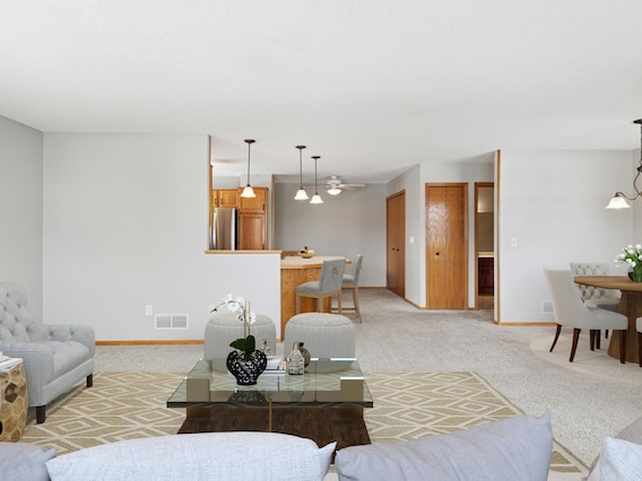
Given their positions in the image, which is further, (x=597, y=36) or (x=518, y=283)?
(x=518, y=283)

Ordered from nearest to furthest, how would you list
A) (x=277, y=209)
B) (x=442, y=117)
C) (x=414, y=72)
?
(x=414, y=72) < (x=442, y=117) < (x=277, y=209)

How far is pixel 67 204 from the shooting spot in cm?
580

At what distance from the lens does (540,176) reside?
7.12 metres

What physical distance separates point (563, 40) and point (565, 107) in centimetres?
182

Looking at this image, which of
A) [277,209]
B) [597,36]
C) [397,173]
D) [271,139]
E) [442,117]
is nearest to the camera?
[597,36]

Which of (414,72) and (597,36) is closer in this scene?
(597,36)

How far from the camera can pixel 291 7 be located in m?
2.73

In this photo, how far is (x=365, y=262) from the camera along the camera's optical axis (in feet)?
38.9

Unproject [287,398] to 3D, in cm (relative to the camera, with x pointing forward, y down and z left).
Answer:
(276, 85, 18)

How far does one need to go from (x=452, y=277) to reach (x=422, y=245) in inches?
28.2

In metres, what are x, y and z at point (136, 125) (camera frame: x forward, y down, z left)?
(5.48, -1.23, 1.98)

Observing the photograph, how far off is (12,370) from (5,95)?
256cm

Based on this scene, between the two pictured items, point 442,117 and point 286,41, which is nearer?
point 286,41

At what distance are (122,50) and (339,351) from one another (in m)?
2.78

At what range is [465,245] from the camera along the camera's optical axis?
27.7 ft

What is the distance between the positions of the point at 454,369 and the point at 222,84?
125 inches

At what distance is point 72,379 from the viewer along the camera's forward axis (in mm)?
3639

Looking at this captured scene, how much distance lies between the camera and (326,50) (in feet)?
10.9

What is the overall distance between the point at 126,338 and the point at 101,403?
2.28 metres

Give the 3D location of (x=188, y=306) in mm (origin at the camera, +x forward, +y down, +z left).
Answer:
(5869, 758, 1524)

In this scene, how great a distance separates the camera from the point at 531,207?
714 centimetres

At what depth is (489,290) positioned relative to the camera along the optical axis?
37.1 ft
